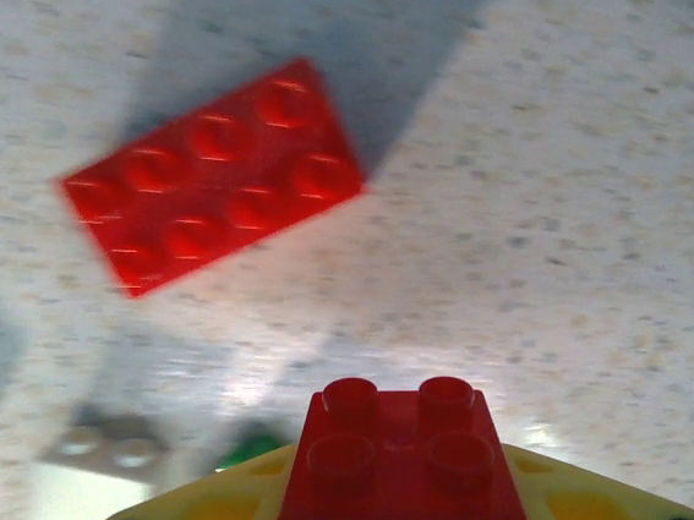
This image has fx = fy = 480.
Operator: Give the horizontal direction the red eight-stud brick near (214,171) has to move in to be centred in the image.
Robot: right
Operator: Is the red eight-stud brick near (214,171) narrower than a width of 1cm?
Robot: no
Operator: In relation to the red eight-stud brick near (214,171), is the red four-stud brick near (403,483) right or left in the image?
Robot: right
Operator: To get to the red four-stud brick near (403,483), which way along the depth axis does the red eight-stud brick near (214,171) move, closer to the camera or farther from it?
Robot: closer
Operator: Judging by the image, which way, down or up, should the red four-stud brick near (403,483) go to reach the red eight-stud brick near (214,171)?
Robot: up
